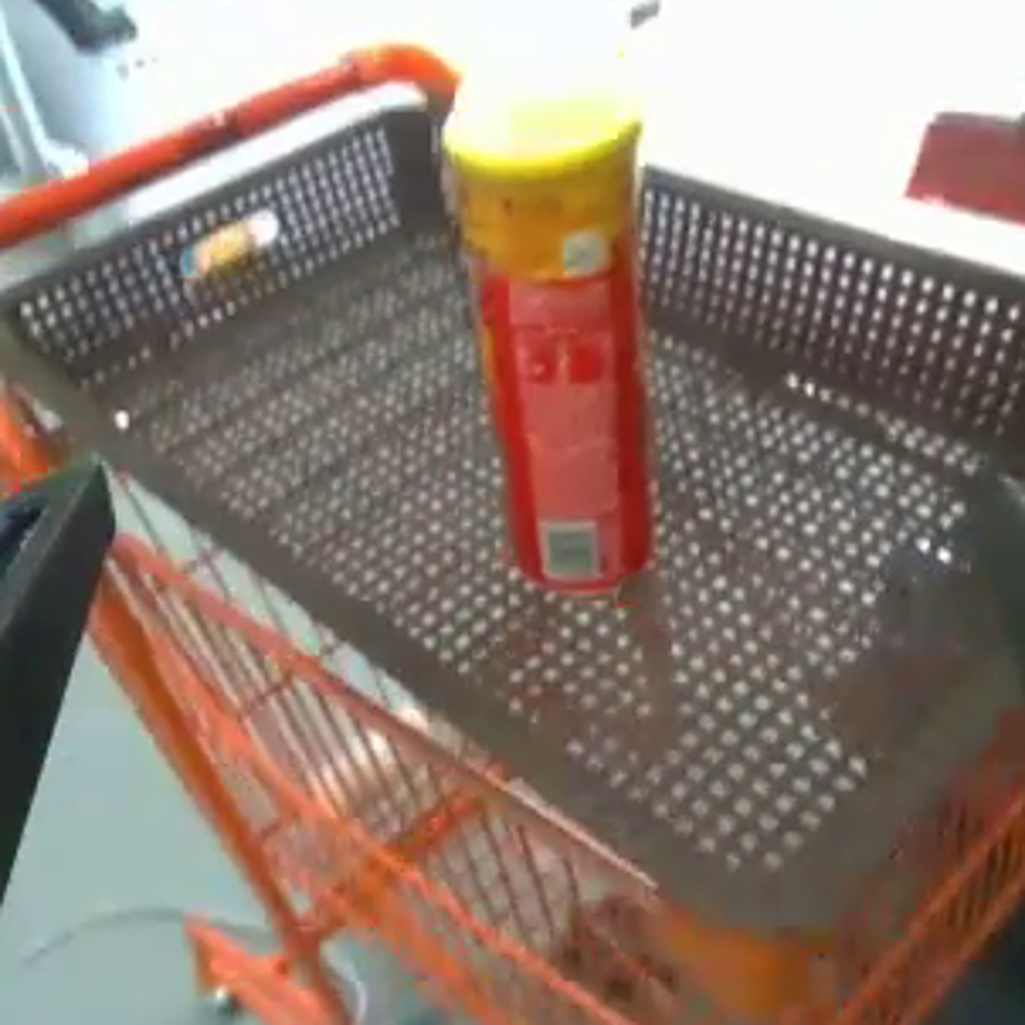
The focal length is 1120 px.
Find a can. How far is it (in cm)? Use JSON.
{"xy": [541, 151], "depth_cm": 35.9}
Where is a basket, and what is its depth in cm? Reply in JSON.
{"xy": [534, 751], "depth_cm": 40.7}
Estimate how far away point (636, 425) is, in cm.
45.2
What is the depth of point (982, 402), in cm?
54.1
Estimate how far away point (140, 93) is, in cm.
207.3
